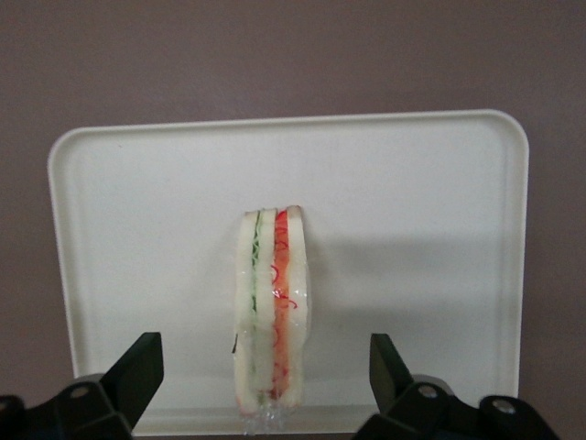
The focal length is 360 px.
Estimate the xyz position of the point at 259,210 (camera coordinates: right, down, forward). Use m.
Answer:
(-0.029, -0.012, 0.291)

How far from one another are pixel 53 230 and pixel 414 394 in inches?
12.39

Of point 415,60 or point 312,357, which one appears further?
point 312,357

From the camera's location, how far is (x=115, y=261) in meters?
0.300

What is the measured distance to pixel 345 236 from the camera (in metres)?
0.292

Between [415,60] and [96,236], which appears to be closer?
[415,60]

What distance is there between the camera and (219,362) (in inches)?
12.16

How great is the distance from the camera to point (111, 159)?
0.950ft

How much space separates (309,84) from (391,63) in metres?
0.066

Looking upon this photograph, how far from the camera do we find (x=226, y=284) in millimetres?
300

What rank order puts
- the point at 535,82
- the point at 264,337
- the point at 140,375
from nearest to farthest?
the point at 140,375, the point at 264,337, the point at 535,82

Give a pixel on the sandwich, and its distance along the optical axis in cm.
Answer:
[274, 302], 23.9 cm

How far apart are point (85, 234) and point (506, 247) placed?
0.350m

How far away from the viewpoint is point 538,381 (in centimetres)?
30.3

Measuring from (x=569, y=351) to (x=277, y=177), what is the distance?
0.287 meters

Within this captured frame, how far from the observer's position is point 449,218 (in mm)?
287

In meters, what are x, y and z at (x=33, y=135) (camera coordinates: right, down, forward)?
(-0.216, -0.074, 0.291)

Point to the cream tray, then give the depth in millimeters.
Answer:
[412, 230], 289 millimeters

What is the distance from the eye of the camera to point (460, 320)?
11.71 inches
